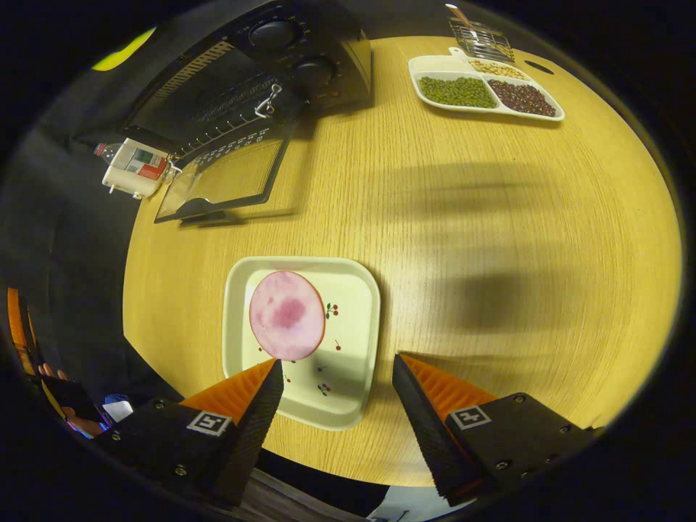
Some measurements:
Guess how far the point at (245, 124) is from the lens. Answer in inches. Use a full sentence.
The point at (245, 124) has a depth from the camera of 7.3 in.
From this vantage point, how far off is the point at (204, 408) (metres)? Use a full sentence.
Along the camera's viewing axis, the point at (204, 408) is 0.066 m out.
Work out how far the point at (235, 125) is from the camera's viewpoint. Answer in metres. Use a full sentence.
The distance from the camera to the point at (235, 125) is 0.188 m.
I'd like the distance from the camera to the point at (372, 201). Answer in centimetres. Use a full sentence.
From where the picture was taken, the point at (372, 201) is about 17.1 cm away.
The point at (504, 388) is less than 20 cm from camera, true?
yes
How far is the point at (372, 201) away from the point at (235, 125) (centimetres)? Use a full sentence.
In the real scene, the point at (372, 201) and the point at (235, 125) are separated by 18.0 cm, point to point.
